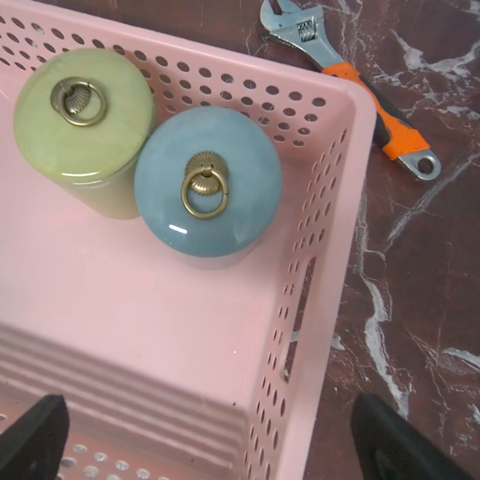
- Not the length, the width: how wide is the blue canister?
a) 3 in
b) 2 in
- a) 3 in
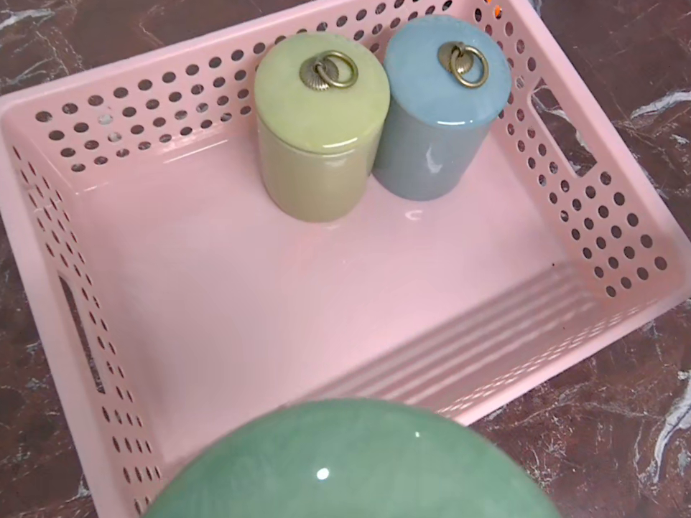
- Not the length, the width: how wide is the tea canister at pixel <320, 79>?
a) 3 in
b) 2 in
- a) 3 in
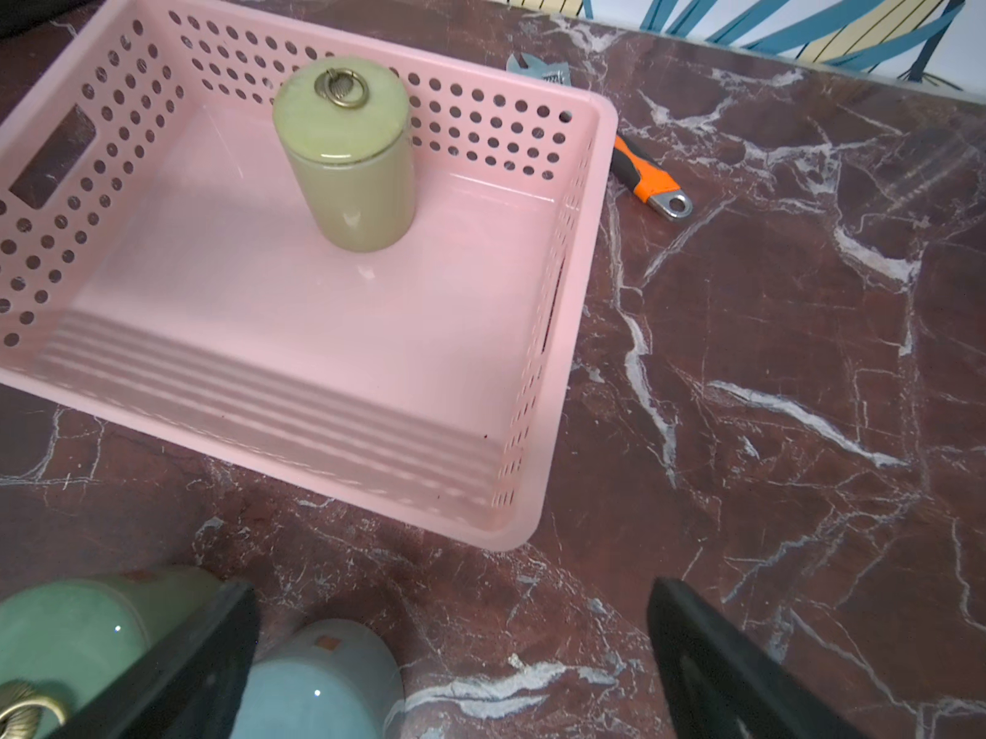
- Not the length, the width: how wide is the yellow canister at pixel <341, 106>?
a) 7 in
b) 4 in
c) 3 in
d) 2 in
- c) 3 in
